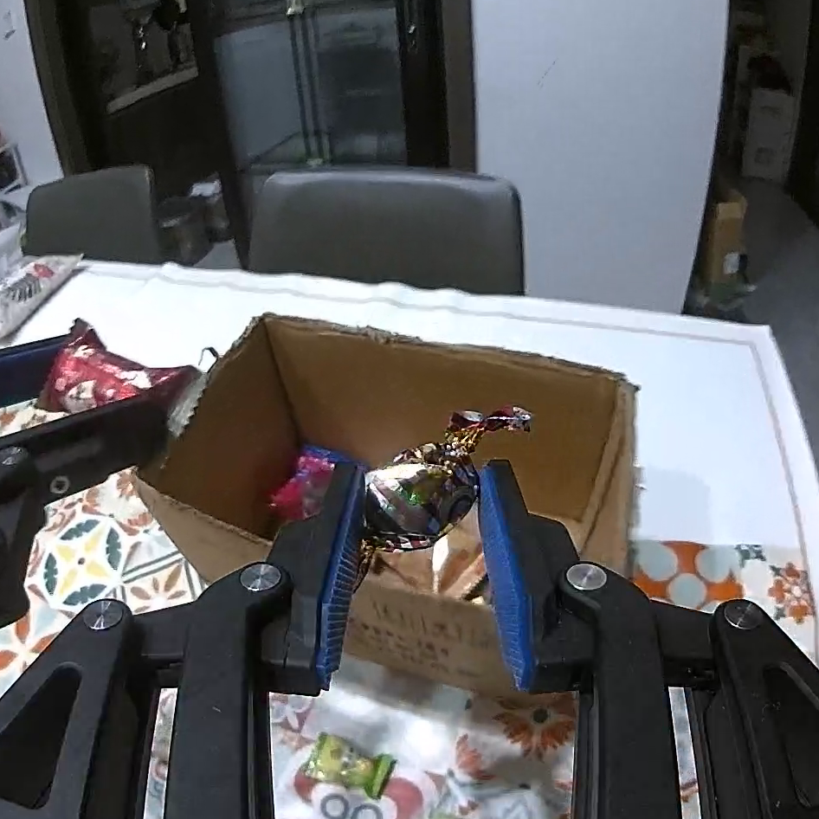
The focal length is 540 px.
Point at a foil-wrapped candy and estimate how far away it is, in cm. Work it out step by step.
Pixel: (424, 492)
Endpoints: (421, 445), (467, 512)
Apparent span = √((467 - 421)² + (512 - 445)²) = 81 px
Actual span ≈ 1.9 cm
Distance from the camera = focal length · actual span / apparent span = 540 · 1.9 / 81 = 12.7 cm
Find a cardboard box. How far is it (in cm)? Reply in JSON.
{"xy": [367, 394], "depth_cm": 34.5}
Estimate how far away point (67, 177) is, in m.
0.837
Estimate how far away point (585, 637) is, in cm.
6.6
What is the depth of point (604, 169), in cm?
122.4
